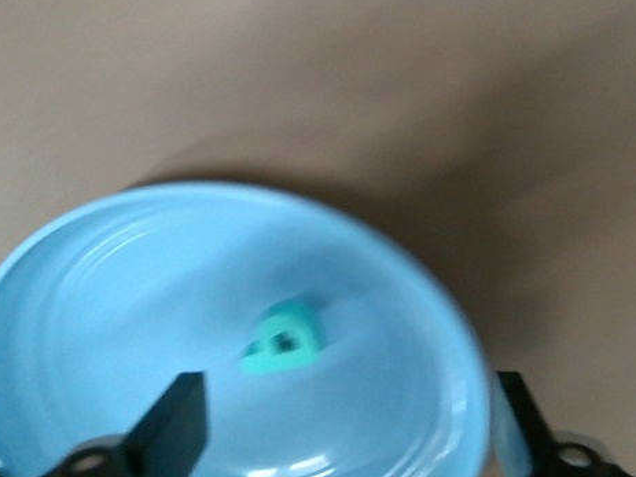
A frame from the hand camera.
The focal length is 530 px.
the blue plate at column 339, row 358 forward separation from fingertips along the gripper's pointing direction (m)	0.044
